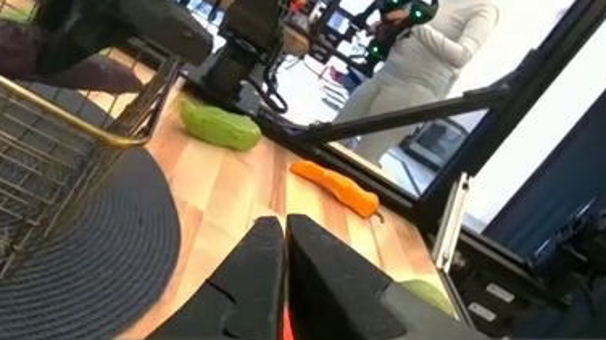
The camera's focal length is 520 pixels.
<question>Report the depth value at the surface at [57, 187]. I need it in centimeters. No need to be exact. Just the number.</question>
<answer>37</answer>
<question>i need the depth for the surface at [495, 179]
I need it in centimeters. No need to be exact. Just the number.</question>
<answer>375</answer>
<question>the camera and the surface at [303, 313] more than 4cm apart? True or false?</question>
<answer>True.</answer>
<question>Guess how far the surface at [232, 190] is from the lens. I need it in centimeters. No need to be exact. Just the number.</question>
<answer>55</answer>
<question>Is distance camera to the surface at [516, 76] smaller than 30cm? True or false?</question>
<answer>False.</answer>
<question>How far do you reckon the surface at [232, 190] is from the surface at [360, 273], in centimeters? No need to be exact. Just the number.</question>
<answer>48</answer>
